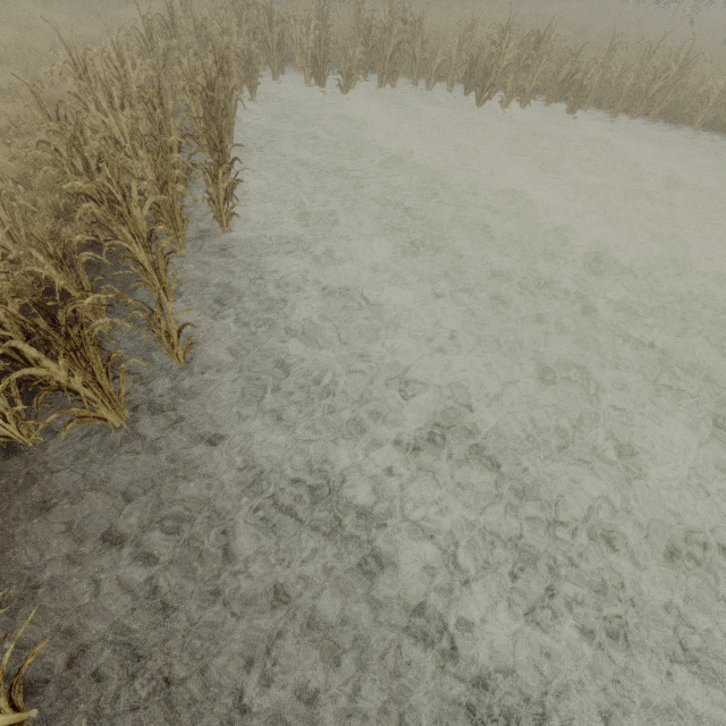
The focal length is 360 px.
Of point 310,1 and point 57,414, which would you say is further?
point 310,1

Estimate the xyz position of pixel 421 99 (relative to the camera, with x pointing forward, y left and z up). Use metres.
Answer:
(11.79, -1.90, 8.57)

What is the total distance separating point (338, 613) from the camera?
323cm

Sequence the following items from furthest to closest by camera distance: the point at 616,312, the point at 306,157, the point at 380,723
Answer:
1. the point at 306,157
2. the point at 616,312
3. the point at 380,723

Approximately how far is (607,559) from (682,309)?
5.40m

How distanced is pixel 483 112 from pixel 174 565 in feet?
46.0

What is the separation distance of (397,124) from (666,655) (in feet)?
39.8

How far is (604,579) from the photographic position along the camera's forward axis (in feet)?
12.1

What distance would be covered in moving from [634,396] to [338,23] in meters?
17.1

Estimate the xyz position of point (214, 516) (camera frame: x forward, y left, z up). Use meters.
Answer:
(3.60, 1.47, -1.52)

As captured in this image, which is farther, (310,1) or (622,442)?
(310,1)

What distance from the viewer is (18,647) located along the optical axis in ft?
9.34

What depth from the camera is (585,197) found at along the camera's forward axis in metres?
9.05

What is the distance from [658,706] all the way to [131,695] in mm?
4325

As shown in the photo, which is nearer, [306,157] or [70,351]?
[70,351]

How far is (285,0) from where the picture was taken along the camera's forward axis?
16.1 meters

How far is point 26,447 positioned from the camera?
378 cm

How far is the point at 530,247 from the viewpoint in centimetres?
740

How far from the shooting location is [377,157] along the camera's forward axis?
9125mm

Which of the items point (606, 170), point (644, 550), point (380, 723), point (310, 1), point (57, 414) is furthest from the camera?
point (310, 1)

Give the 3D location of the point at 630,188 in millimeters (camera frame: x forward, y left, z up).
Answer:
(9539, -7020, 4576)

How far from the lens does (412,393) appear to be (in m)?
4.80

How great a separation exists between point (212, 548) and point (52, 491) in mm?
1696
